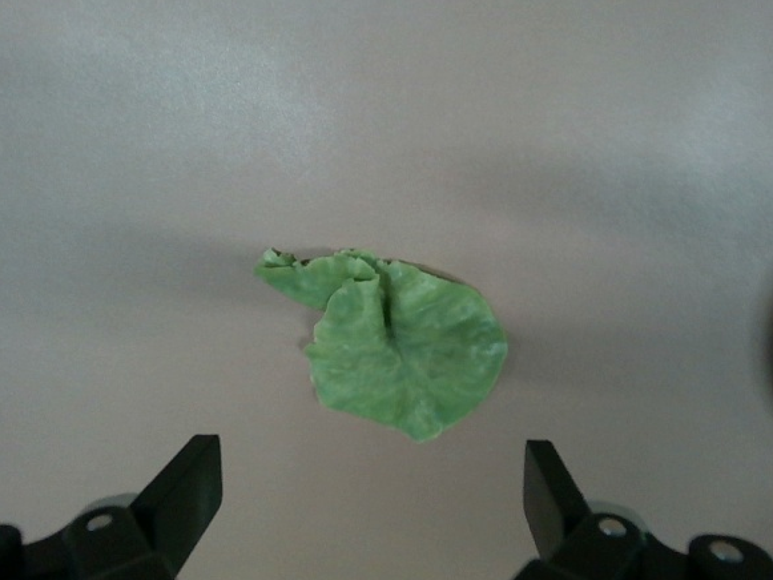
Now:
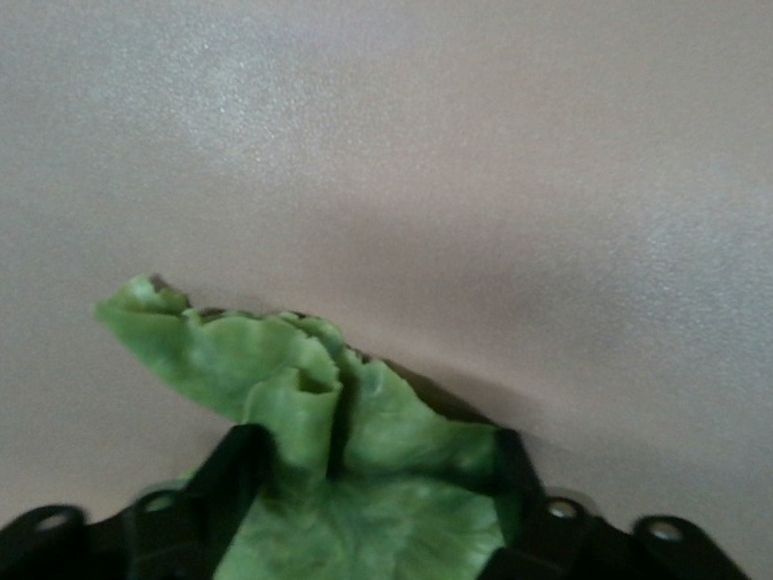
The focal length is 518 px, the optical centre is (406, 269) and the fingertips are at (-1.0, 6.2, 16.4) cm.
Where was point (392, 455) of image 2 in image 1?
[415, 306]
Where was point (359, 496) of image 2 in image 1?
[403, 334]
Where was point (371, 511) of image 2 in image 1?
[412, 340]
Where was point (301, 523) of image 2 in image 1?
[377, 349]
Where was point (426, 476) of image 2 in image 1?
[438, 315]
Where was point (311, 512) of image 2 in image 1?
[381, 342]
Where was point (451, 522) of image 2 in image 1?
[454, 338]
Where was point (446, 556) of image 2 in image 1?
[455, 356]
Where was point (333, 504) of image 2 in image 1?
[391, 340]
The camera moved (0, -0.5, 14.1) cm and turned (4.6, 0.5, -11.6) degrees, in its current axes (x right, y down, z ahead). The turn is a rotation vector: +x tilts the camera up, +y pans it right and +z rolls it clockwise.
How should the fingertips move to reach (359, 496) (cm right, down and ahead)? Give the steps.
Match in image 1: (403, 334)
Lens distortion: small
Without the rotation = (403, 334) rotated by (-4.6, -0.5, 11.6) degrees = (381, 374)
Parallax in y = 374 - 496 = -122 px
Pixels from centre = 374 - 269 = 105 px
Depth = (focal length · move down - pixels from centre · move ahead) / parallax = (518 · (-0.5) - 105 · 14.1) / (-122) = (-259 - 1480.5) / (-122) = -1739.5 / (-122) = 14.3 cm
Right of the camera = (x - centre x) · depth / focal length = (359 - 406) · 14.3 / 518 = -1.3 cm
Down from the camera = (y - centre y) · depth / focal length = (496 - 269) · 14.3 / 518 = 6.3 cm
Offset = (right, down, depth) - fingertips = (-1.3, 6.3, 14.3) - (-1.0, 6.2, 16.4) = (-0.3, 0.1, -2.1) cm
Would closing now pinch that exact spot? yes
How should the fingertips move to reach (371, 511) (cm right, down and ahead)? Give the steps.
Match in image 1: (412, 340)
Lens distortion: small
Without the rotation = (412, 340) rotated by (-4.6, -0.5, 11.6) degrees = (389, 382)
Parallax in y = 382 - 511 = -129 px
Pixels from centre = 382 - 269 = 113 px
Depth = (focal length · move down - pixels from centre · move ahead) / parallax = (518 · (-0.5) - 113 · 14.1) / (-129) = (-259 - 1593.3) / (-129) = -1852.3 / (-129) = 14.4 cm
Right of the camera = (x - centre x) · depth / focal length = (371 - 406) · 14.4 / 518 = -1.0 cm
Down from the camera = (y - centre y) · depth / focal length = (511 - 269) · 14.4 / 518 = 6.7 cm
Offset = (right, down, depth) - fingertips = (-1.0, 6.7, 14.4) - (-1.0, 6.2, 16.4) = (0.0, 0.5, -2.0) cm
Would closing now pinch that exact spot? yes
